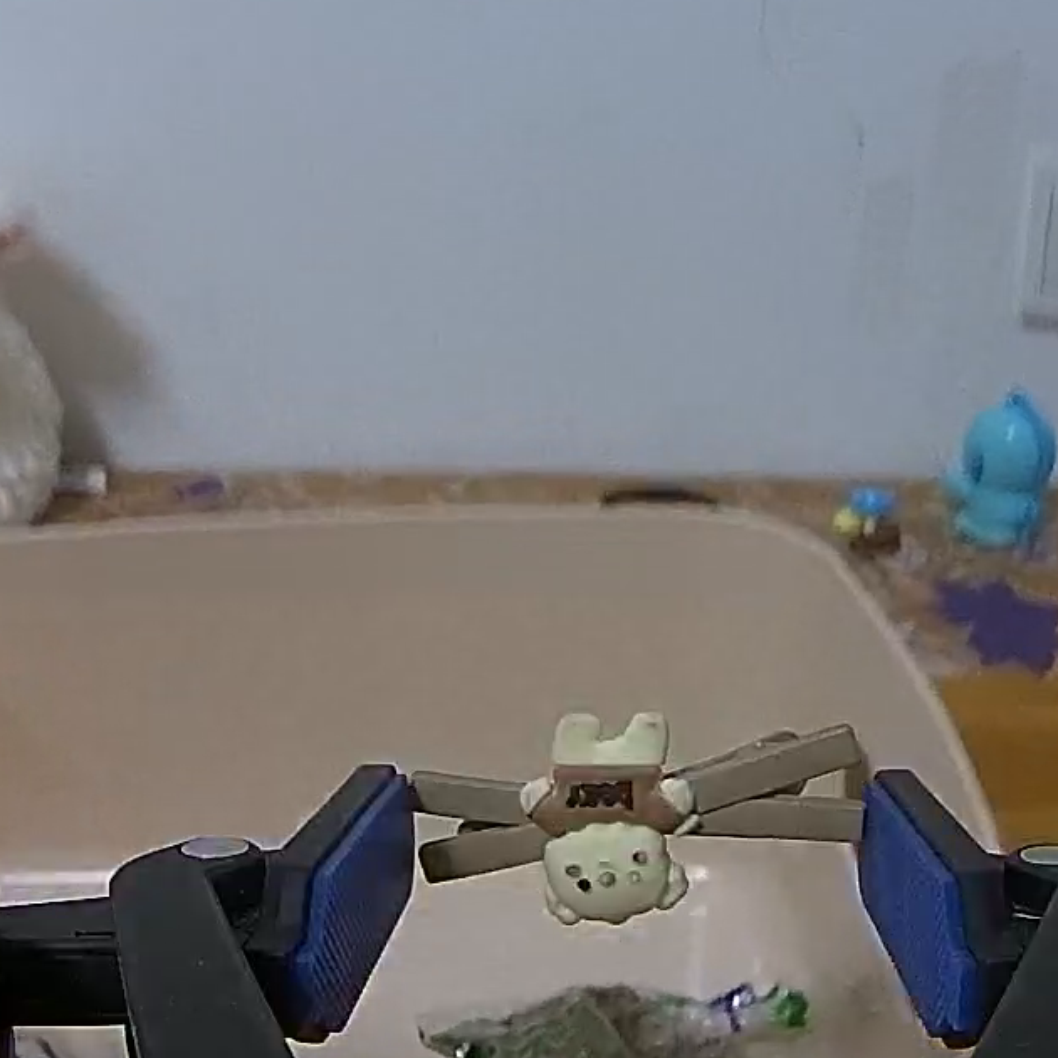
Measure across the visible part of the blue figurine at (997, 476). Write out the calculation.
True span ~ 7.5 cm
Edges: (980, 546), (1019, 390)
Span in the image = sqrt((1019 - 980)**2 + (546 - 390)**2) = 161 px
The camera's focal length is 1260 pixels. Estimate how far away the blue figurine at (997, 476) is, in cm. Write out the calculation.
Depth = focal length * true span / span in the image = 1260 * 7.5 / 161 = 58.7 cm
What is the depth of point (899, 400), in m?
0.63
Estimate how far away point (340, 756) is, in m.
0.34
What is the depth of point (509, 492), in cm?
62.6
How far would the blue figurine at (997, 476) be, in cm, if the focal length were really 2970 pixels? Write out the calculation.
Depth = focal length * true span / span in the image = 2970 * 7.5 / 161 = 138.4 cm
